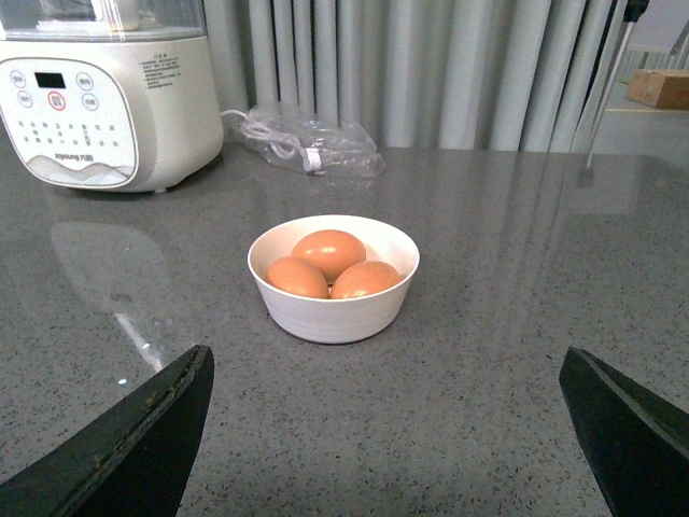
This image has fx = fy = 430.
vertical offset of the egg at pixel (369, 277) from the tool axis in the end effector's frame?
down by 78 mm
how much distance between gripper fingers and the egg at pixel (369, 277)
180 mm
